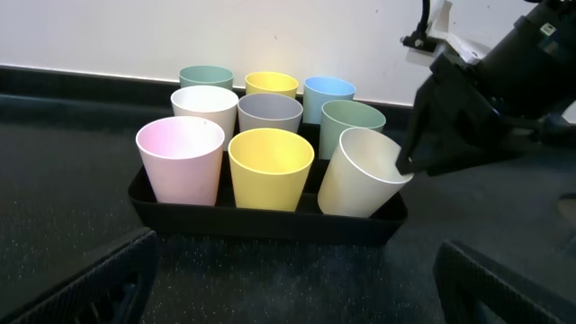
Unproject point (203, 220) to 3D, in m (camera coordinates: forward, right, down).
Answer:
(0.263, -0.070, 0.052)

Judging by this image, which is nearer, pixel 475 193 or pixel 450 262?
pixel 450 262

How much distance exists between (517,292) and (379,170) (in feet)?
0.744

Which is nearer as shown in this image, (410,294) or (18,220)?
(410,294)

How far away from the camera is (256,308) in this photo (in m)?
0.224

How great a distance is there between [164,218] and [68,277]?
0.200 metres

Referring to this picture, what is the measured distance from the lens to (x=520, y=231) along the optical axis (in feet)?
1.097

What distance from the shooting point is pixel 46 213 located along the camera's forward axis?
0.280m

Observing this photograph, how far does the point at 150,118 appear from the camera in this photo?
0.453 metres

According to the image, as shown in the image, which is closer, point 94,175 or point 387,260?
point 387,260

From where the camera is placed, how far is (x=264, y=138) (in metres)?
0.279

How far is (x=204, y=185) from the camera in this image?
262 mm

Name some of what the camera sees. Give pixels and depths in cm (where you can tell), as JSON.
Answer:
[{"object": "cups", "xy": [271, 166]}, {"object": "black tray", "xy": [271, 228], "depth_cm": 26.6}, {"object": "cream cup", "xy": [360, 175], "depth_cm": 24.2}, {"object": "dark worktop", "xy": [73, 180], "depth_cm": 32.3}]

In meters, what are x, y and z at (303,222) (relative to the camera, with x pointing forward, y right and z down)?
(0.258, 0.020, 0.053)

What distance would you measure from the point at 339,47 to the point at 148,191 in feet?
1.103

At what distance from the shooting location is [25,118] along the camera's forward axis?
0.419m

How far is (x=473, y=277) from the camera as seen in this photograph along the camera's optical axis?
0.072 meters

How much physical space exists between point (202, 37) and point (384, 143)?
310 mm
